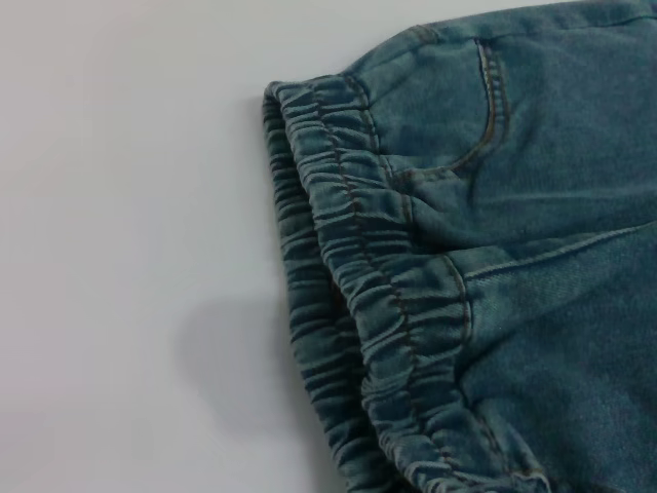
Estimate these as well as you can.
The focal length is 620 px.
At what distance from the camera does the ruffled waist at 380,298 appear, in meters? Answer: 0.218m
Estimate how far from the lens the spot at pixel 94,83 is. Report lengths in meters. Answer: 0.278m
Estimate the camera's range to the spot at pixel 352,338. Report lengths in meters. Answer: 0.228m
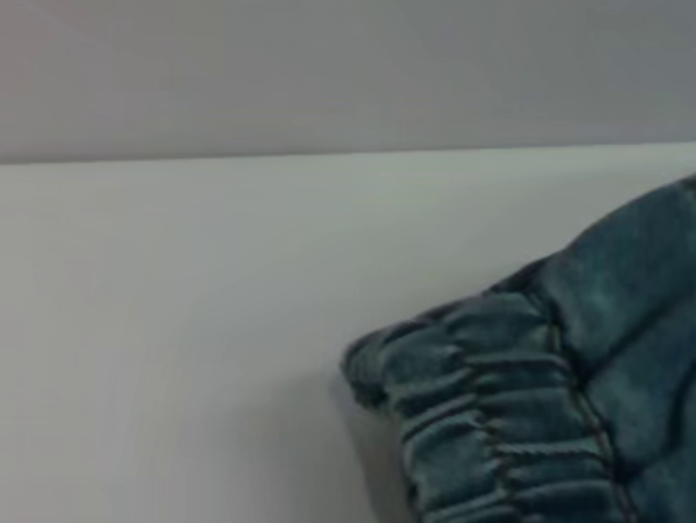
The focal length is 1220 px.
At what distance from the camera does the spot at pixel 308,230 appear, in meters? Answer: 0.324m
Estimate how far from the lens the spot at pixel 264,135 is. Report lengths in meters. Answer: 0.359m
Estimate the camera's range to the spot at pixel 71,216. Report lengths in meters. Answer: 0.318m
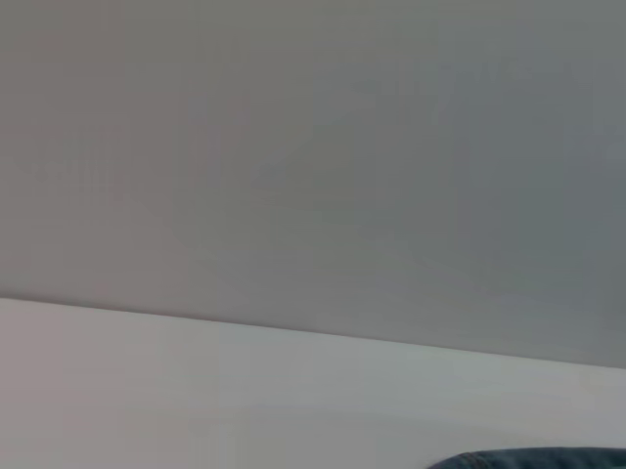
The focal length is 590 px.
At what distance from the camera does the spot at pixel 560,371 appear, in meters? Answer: 0.451m
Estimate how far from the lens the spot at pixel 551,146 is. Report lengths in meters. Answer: 0.367m
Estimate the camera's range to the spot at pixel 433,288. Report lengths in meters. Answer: 0.424m
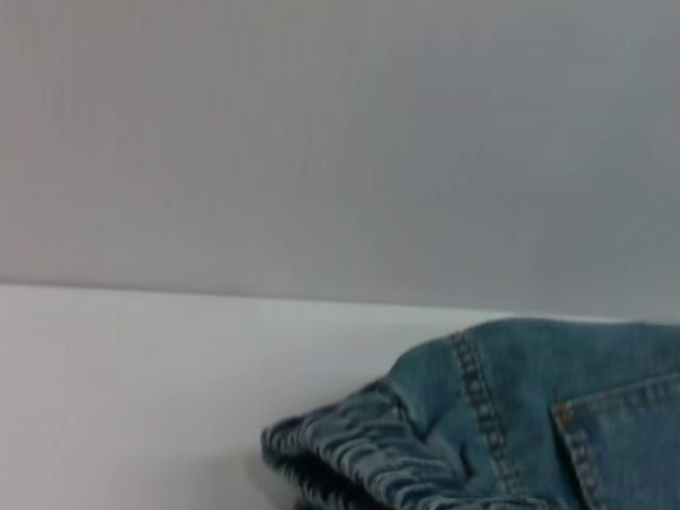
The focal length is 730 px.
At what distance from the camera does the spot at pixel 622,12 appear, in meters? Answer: 0.313m
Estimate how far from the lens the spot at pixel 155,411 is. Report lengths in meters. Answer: 0.292m
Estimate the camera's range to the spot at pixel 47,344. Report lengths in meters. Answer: 0.311m
